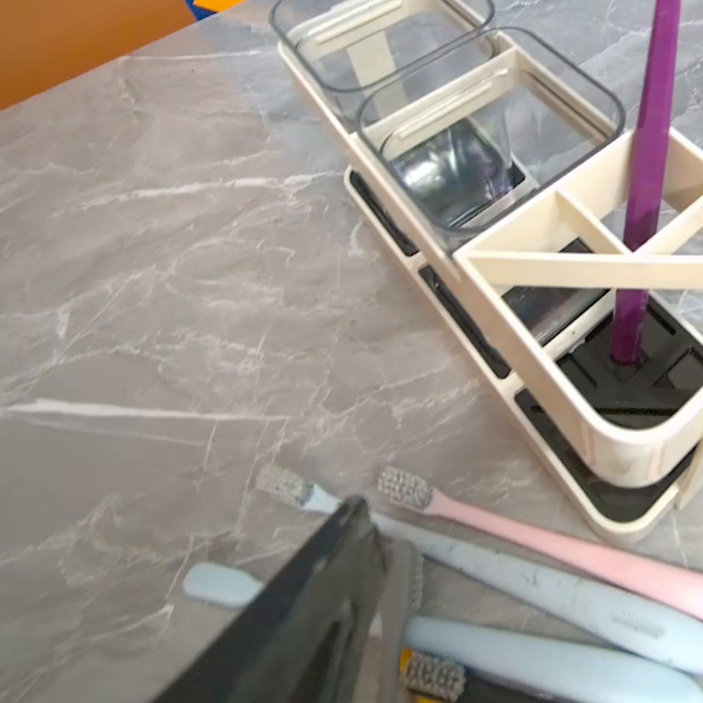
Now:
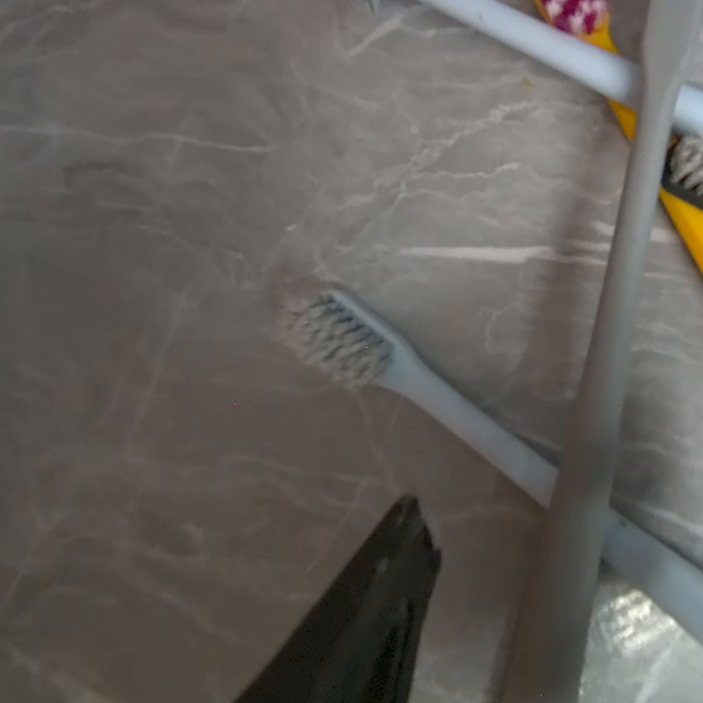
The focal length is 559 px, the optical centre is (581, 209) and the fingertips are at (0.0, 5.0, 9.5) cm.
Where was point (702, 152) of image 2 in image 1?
[420, 666]
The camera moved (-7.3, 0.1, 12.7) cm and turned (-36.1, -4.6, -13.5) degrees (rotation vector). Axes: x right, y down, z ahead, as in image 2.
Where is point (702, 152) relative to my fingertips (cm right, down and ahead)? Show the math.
In image 1: (420, 666)
Lens distortion: small
Corrected for the turn = (420, 666) rotated by (36.1, 4.6, 13.5) degrees = (455, 207)
Disparity in x = 455 - 702 = -247 px
Pixels from centre = 455 - 581 = -126 px
Depth = (focal length · move right - pixels from centre · move ahead) / disparity = (559 · (-7.3) - (-126) · 12.7) / (-247) = (-4080.7 - (-1600.2)) / (-247) = -2480.5 / (-247) = 10.0 cm
Right of the camera = (x - centre x) · depth / focal length = (702 - 581) · 10.0 / 559 = 2.2 cm
Down from the camera = (y - centre y) · depth / focal length = (152 - 209) · 10.0 / 559 = -1.0 cm
Offset = (right, down, depth) - fingertips = (2.2, -1.0, 10.0) - (0.0, 5.0, 9.5) = (2.2, -6.0, 0.5) cm
Is that point where the fingertips would close? no
